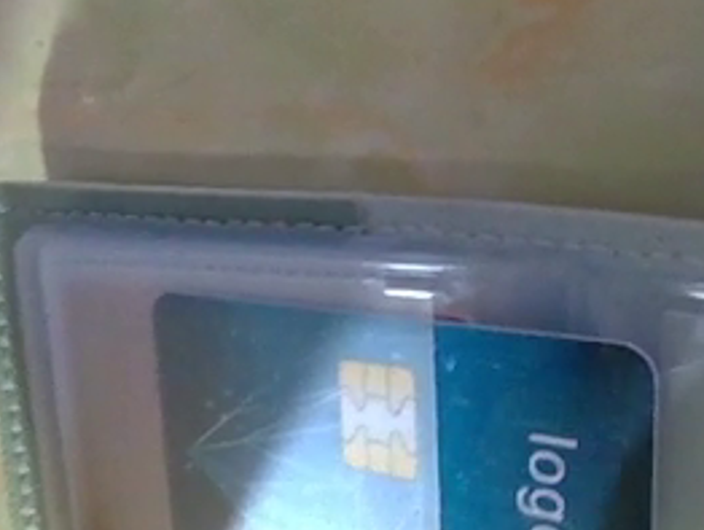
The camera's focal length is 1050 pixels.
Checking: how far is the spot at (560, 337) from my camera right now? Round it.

Estimated at 4 inches.

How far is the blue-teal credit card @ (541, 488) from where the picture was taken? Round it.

4 inches, roughly.

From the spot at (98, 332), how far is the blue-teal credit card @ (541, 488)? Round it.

~2 inches

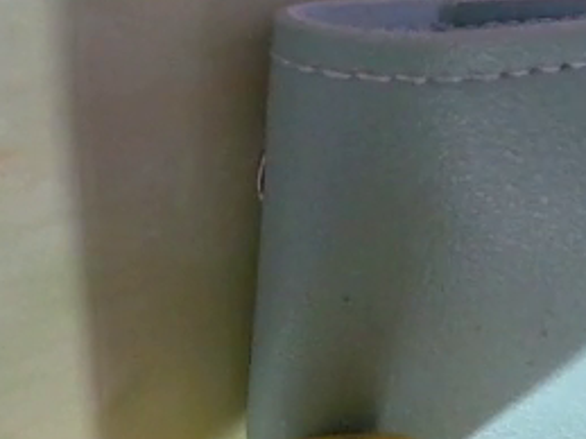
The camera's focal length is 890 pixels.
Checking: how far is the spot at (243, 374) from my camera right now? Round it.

Estimated at 4 inches.

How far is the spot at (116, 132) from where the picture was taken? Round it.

3 inches, roughly.

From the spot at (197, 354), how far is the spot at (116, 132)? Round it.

~1 inch

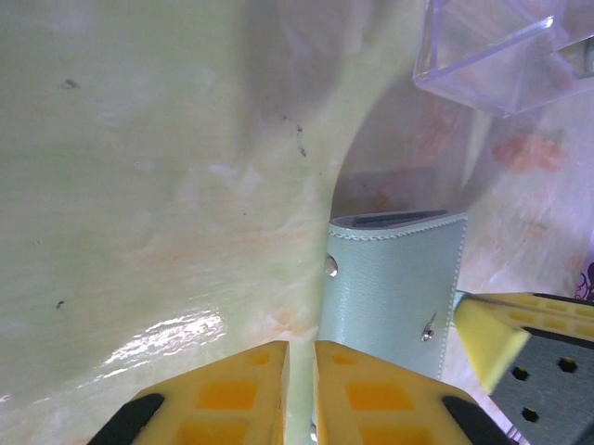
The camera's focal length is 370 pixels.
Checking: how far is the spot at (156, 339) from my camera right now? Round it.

Estimated at 4 inches.

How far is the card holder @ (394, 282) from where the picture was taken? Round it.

5 inches, roughly.

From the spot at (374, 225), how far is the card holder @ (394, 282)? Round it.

~1 inch

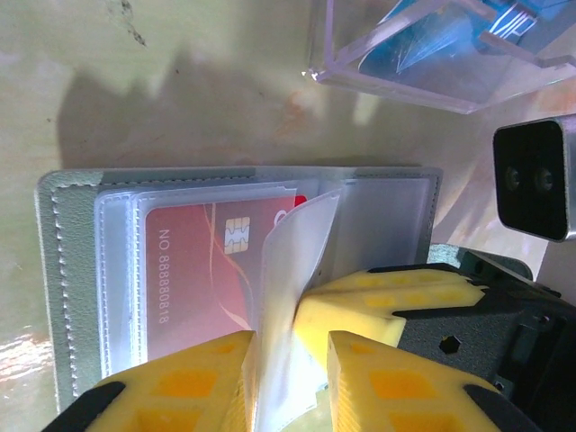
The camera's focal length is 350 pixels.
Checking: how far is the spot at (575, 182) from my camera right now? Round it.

Estimated at 4 inches.

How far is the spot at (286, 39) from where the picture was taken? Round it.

4 inches, roughly.

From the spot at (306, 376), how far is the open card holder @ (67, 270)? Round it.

~4 inches

